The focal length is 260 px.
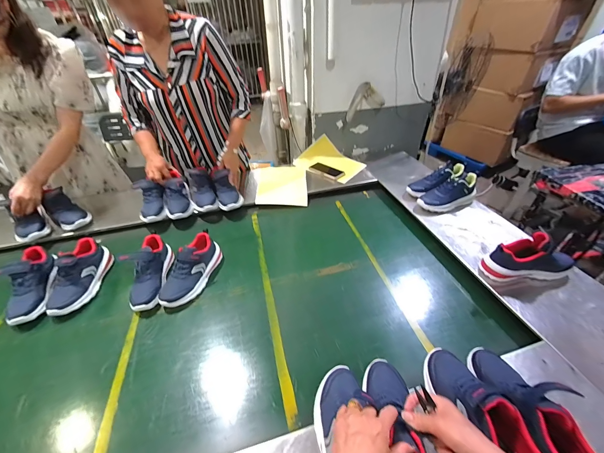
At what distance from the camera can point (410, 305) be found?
2.299 ft

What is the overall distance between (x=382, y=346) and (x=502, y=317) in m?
0.32

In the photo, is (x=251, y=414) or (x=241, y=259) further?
(x=241, y=259)

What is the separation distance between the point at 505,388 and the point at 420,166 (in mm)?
952

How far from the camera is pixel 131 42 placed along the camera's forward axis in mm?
871

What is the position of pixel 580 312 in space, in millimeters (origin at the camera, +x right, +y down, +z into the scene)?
(648, 200, 611)

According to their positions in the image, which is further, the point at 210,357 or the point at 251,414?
the point at 210,357

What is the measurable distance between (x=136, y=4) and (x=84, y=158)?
621 mm

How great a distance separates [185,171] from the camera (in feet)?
3.64

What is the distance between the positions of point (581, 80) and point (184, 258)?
184.0 centimetres

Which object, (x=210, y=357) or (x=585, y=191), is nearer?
(x=210, y=357)

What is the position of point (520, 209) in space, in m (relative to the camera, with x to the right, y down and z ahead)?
(1.365, -0.108, 1.639)

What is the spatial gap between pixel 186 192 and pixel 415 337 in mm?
898

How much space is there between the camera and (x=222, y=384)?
564mm

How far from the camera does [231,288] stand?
757mm

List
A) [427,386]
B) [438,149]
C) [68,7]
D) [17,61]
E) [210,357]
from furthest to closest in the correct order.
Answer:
[438,149], [68,7], [17,61], [210,357], [427,386]

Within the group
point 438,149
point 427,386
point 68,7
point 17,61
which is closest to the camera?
point 427,386

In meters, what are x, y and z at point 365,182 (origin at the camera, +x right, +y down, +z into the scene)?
(0.282, -0.197, 1.165)

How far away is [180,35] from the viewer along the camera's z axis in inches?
34.37

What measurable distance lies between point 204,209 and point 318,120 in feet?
2.08

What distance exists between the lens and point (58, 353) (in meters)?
0.62

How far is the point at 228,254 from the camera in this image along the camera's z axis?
3.233ft

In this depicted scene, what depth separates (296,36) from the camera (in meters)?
0.99
